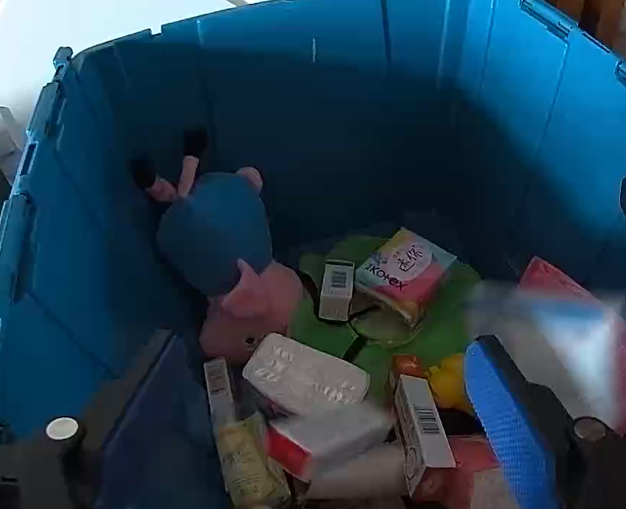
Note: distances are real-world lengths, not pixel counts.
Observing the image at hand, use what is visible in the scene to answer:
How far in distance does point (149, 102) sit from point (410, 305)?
289 millimetres

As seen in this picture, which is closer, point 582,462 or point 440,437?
point 582,462

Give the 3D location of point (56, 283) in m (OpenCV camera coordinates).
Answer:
(-0.121, 0.016, 0.186)

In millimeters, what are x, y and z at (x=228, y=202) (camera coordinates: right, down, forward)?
(-73, -44, 376)

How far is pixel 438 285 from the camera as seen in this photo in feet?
1.349

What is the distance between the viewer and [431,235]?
0.511 m

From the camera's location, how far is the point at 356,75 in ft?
1.247

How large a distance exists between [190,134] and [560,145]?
0.310 meters

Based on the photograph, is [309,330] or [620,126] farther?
[309,330]

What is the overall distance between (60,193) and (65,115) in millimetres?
64

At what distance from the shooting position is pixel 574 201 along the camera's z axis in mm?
304

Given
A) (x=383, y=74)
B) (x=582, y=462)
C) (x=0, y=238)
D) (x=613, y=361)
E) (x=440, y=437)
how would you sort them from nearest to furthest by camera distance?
1. (x=582, y=462)
2. (x=0, y=238)
3. (x=613, y=361)
4. (x=440, y=437)
5. (x=383, y=74)

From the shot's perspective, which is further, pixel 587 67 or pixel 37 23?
pixel 37 23

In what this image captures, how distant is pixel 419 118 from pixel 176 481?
1.284ft

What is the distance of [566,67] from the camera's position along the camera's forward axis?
27.3 centimetres

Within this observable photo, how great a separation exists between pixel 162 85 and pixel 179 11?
245mm

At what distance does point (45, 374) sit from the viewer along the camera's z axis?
15.4 cm

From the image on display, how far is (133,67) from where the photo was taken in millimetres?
317

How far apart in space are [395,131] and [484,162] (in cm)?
9.6

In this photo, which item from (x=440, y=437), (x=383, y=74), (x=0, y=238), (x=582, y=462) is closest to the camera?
(x=582, y=462)

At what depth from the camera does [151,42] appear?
1.015 ft

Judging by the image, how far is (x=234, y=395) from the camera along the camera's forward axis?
1.212 feet

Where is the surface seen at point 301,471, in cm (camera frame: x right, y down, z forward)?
(-0.8, 14.1, 26.7)
